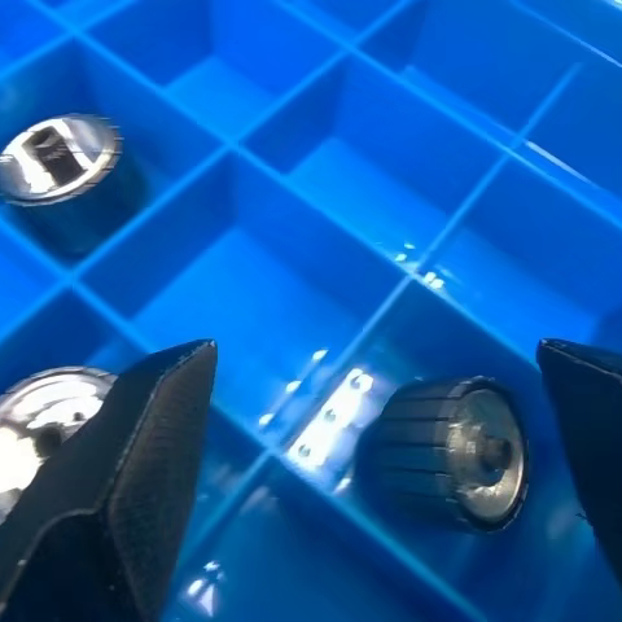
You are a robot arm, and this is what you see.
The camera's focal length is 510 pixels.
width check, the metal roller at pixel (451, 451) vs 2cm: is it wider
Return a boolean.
True
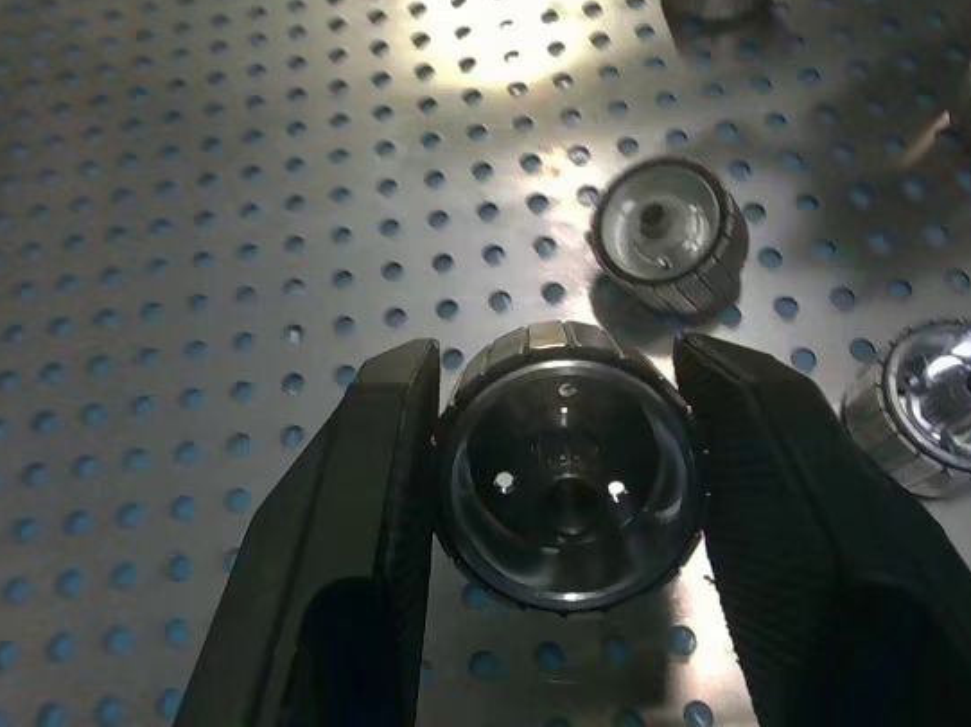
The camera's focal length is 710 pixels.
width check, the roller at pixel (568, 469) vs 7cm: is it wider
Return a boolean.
False
